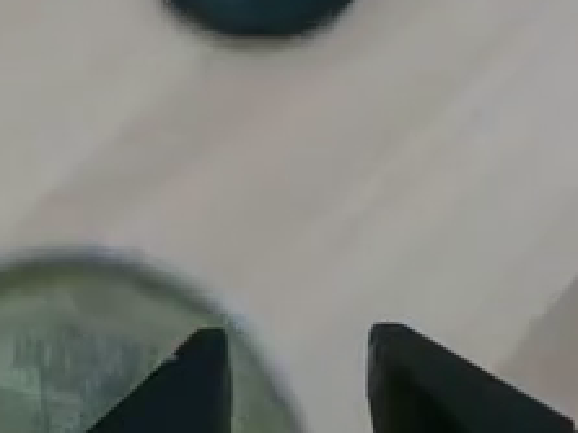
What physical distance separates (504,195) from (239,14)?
0.090m

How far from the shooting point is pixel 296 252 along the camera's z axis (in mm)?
226

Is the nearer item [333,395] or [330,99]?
[333,395]

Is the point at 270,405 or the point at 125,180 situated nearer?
the point at 270,405

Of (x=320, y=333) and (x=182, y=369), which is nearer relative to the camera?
(x=182, y=369)

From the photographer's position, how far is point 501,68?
25.4 centimetres

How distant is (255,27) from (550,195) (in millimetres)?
96

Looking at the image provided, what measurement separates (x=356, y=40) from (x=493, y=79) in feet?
0.137

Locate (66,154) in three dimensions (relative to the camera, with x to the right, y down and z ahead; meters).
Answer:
(-0.062, -0.017, 0.228)

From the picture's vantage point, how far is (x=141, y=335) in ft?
0.462

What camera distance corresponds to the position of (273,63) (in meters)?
0.246

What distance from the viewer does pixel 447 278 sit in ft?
0.746

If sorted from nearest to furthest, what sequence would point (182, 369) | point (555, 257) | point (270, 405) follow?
point (182, 369) < point (270, 405) < point (555, 257)

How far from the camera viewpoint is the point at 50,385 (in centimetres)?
13.8

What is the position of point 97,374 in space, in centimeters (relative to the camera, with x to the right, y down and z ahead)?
(-3.3, 2.7, 13.9)

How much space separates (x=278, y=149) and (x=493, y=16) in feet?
0.266

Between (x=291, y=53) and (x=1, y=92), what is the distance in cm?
8.5

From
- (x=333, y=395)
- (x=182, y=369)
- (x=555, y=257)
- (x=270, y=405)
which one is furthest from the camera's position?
(x=555, y=257)

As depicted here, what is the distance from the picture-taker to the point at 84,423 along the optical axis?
0.136 m

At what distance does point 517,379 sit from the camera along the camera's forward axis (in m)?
0.374

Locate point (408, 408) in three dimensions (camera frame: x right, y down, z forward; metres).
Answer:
(0.012, 0.020, 0.090)

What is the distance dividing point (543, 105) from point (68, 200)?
139mm

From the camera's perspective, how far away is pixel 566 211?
0.783 ft
